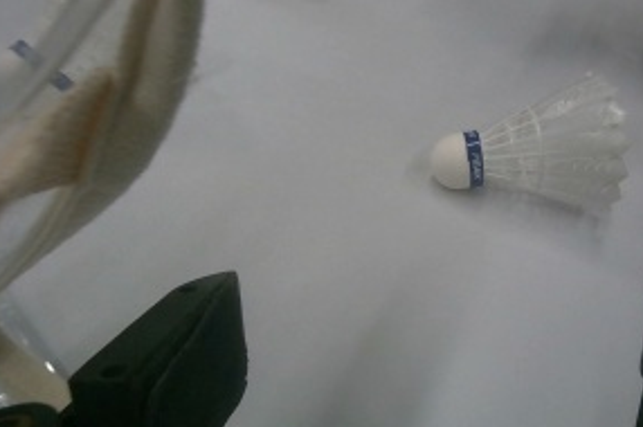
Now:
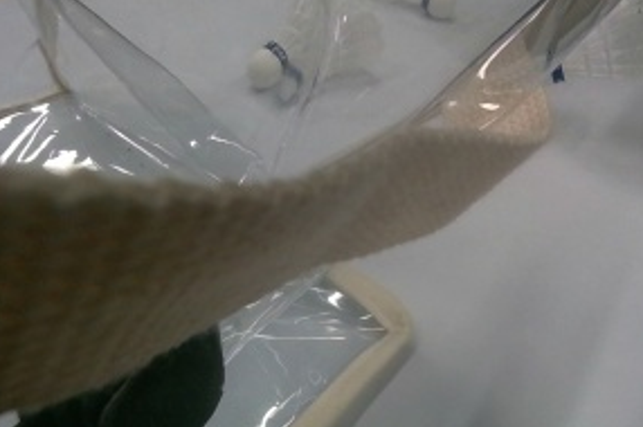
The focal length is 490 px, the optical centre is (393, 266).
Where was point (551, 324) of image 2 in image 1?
[381, 424]
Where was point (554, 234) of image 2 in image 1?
[397, 285]
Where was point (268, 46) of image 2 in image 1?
[13, 47]
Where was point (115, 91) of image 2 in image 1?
out of view
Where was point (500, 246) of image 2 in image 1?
[326, 312]
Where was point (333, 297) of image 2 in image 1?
out of view
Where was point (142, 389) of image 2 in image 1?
on the gripper
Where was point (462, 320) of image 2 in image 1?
out of view
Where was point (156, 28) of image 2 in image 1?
out of view
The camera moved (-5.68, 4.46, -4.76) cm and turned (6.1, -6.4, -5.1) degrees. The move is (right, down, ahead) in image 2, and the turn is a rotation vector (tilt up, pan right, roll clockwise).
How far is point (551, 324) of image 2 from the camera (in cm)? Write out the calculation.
In image 1: (381, 424)
Lens distortion: small
Without the rotation = (381, 424) rotated by (-6.1, 6.4, 5.1) degrees = (419, 485)
Shift in y = 485 − 324 = 161 px
Pixels from centre = 485 − 266 = 219 px
Depth = (focal length × move down − pixels from centre × move ahead) ÷ shift = (490 × 4.46 − 219 × (-4.76)) ÷ 161 = (2185.4 − (-1042.44)) ÷ 161 = 3227.84 ÷ 161 = 20.0 cm
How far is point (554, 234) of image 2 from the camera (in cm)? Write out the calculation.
In image 1: (397, 285)
Lens distortion: small
Without the rotation = (397, 285) rotated by (-6.1, 6.4, 5.1) degrees = (448, 341)
Shift in y = 341 − 234 = 107 px
Pixels from centre = 341 − 266 = 75 px
Depth = (focal length × move down − pixels from centre × move ahead) ÷ shift = (490 × 4.46 − 75 × (-4.76)) ÷ 107 = (2185.4 − (-357)) ÷ 107 = 2542.4 ÷ 107 = 23.8 cm
